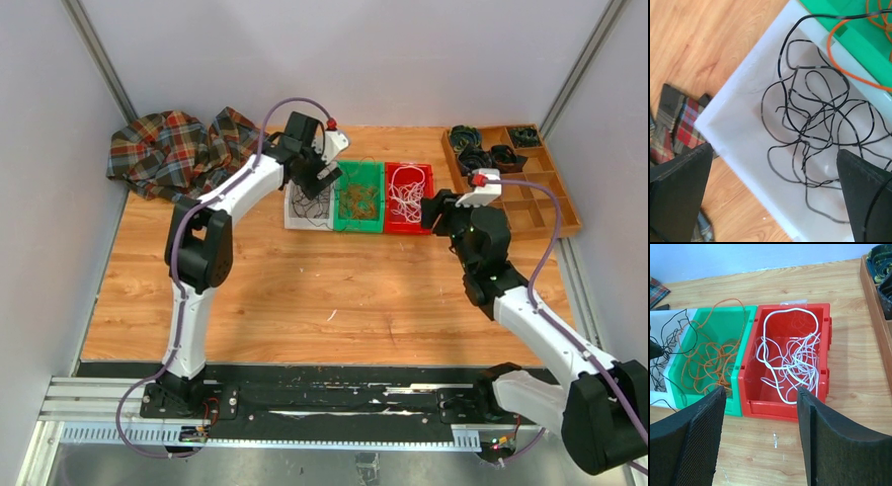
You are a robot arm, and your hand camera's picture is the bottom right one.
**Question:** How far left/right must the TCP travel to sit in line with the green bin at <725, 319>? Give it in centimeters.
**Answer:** left by 7.8 cm

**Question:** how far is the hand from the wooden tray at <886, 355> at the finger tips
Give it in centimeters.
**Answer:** 25.2 cm

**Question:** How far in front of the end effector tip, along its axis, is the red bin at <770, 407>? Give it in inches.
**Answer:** 2.8 in

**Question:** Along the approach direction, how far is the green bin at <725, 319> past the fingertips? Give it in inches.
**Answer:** 9.5 in

